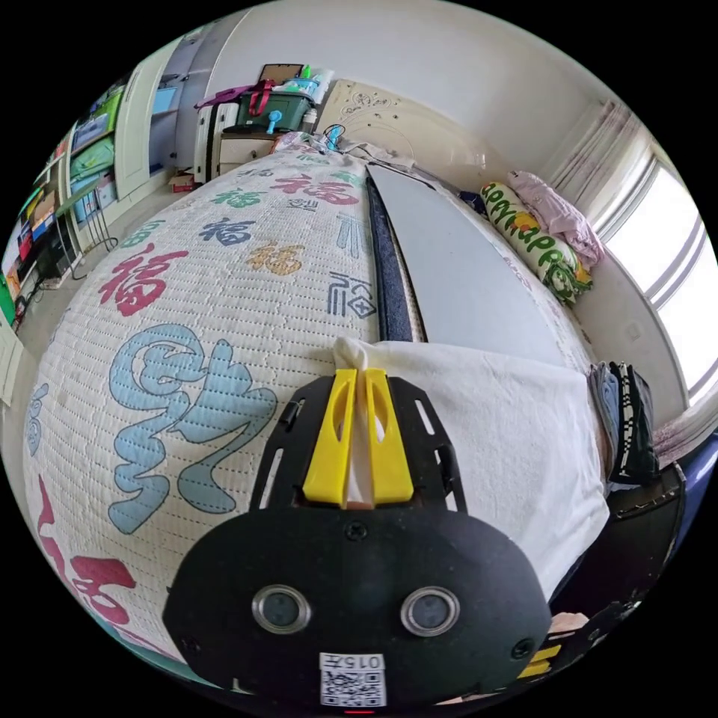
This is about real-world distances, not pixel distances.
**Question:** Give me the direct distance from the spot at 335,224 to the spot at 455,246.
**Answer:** approximately 0.333 metres

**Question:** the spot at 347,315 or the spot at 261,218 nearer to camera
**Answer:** the spot at 347,315

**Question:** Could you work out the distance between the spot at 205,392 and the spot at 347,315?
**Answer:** approximately 0.172 metres

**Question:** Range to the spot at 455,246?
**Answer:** approximately 0.479 metres

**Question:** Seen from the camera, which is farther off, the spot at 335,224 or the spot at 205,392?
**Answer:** the spot at 335,224

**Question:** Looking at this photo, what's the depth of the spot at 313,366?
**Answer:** approximately 0.202 metres

